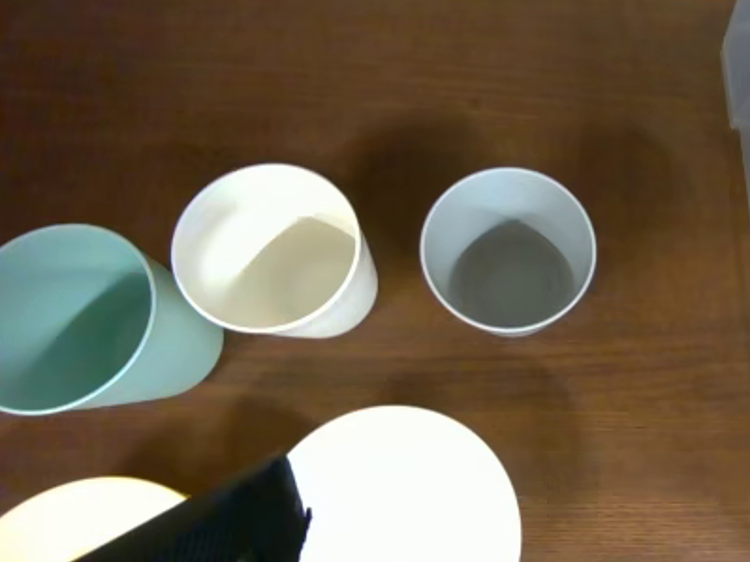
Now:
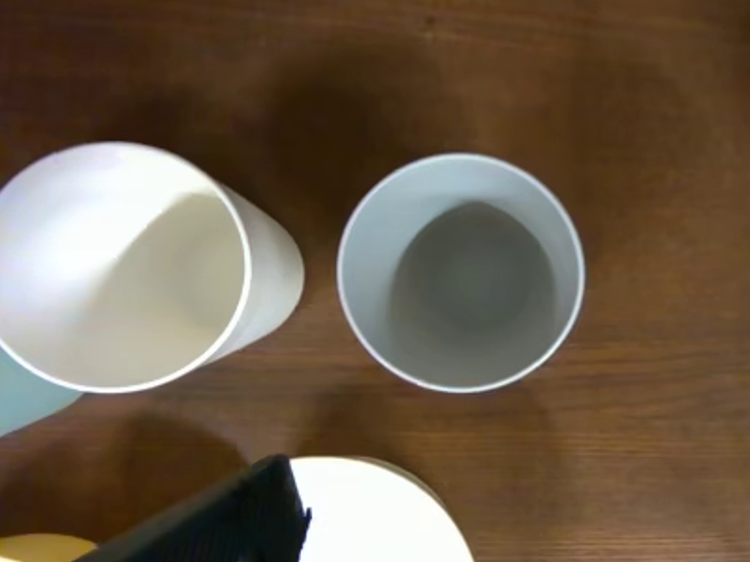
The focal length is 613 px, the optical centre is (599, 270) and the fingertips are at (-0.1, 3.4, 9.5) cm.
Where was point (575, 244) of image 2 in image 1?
[591, 240]
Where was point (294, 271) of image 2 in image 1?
[373, 280]
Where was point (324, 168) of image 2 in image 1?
[395, 208]
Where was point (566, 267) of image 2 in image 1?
[582, 260]
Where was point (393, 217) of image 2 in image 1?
[457, 222]
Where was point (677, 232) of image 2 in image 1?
[667, 252]
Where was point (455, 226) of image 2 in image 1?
[496, 245]
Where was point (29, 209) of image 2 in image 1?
[209, 212]
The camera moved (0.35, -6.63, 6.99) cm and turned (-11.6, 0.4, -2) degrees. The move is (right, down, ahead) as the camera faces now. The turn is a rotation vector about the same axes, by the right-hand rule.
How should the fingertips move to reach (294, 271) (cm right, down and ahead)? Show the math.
In image 1: (373, 280)
Lens distortion: small
Without the rotation = (373, 280) rotated by (11.6, -0.4, 2) degrees = (366, 146)
Disparity in y = 146 - 271 = -125 px
Pixels from centre = 146 - 270 = -124 px
Depth = (focal length × move down - pixels from centre × move ahead) / disparity = (613 × (-6.63) - (-124) × 6.99) / (-125) = (-4064.19 - (-866.76)) / (-125) = -3197.43 / (-125) = 25.6 cm
Right of the camera = (x - centre x) × depth / focal length = (294 - 599) × 25.6 / 613 = -12.7 cm
Down from the camera = (y - centre y) × depth / focal length = (271 - 270) × 25.6 / 613 = 0.0 cm
From the fingertips = (right, down, depth) - fingertips = (-12.7, 0.0, 25.6) - (-0.1, 3.4, 9.5) = (-12.6, -3.4, 16.1) cm
Would the fingertips close on that exact spot? no
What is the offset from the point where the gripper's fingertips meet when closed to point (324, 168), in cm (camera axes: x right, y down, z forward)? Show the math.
In image 1: (395, 208)
Lens distortion: small
Without the rotation = (395, 208) rotated by (11.6, -0.4, 2) degrees = (386, 70)
Disparity in y = 70 - 168 = -98 px
Pixels from centre = 70 - 270 = -200 px
Depth = (focal length × move down - pixels from centre × move ahead) / disparity = (613 × (-6.63) - (-200) × 6.99) / (-98) = (-4064.19 - (-1398)) / (-98) = -2666.19 / (-98) = 27.2 cm
Right of the camera ≈ -12.3 cm
Down from the camera ≈ -4.6 cm
From the fingertips = (right, down, depth) - fingertips = (-12.3, -4.6, 27.2) - (-0.1, 3.4, 9.5) = (-12.2, -8.0, 17.7) cm
Would the fingertips close on that exact spot? no
